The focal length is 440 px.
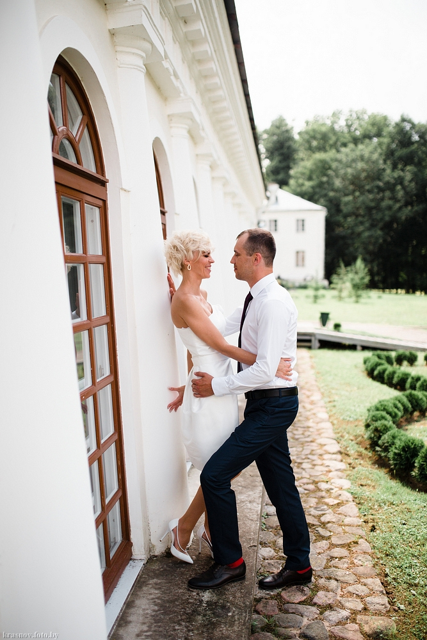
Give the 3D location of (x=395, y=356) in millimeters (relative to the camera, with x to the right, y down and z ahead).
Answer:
(4692, 950, 11469)

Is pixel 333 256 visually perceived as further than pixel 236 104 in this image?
Yes

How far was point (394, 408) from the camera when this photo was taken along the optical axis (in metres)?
6.86

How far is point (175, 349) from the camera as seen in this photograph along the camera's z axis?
3.50 meters

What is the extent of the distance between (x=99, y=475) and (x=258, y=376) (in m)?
1.13

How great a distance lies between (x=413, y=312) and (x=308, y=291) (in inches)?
576

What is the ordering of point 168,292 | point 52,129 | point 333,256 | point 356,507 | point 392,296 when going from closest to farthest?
point 52,129 → point 168,292 → point 356,507 → point 392,296 → point 333,256

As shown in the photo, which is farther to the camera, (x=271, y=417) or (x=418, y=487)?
(x=418, y=487)

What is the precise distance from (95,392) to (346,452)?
4.36m

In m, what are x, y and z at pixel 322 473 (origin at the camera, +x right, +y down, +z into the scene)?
(1.32, 1.86, 5.38)

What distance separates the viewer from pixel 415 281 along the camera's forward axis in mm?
43719

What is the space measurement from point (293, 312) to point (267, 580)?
1918 mm

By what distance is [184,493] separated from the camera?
3.52 metres

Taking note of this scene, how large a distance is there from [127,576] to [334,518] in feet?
7.41

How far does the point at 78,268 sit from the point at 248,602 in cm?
226

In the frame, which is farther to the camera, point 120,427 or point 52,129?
point 120,427

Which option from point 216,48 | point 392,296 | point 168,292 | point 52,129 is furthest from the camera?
point 392,296

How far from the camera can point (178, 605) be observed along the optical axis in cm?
266

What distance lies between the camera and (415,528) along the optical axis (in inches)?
159

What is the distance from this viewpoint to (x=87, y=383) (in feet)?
8.64

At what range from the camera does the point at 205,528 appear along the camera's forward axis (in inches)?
126

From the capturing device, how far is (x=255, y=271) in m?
2.92

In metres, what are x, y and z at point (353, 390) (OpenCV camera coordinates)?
(2.87, 1.44, 9.15)
